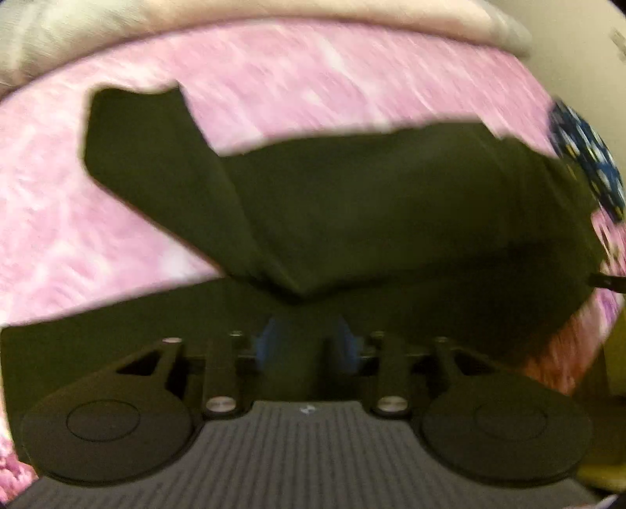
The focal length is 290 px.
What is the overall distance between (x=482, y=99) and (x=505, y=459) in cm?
60.7

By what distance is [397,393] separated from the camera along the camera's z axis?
0.064 meters

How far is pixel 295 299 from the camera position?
0.194 metres

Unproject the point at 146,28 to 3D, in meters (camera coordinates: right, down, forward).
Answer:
(-0.265, -0.362, 0.320)

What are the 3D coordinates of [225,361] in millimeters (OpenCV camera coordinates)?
(-24, 33, 80)

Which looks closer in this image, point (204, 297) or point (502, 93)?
point (204, 297)

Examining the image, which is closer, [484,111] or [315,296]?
[315,296]

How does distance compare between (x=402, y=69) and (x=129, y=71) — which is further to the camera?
(x=402, y=69)

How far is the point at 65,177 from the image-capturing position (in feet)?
0.758

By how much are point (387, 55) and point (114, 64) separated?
18.01 inches

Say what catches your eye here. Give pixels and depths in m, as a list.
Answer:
- bedspread [98, 235]: 0.218 m

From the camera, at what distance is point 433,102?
387 mm

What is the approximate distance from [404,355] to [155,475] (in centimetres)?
7.6

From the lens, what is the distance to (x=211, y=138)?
28.4 cm

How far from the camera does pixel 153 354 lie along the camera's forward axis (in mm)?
83

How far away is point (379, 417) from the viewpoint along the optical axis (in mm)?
57

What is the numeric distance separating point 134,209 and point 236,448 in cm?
25.0

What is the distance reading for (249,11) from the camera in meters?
0.370
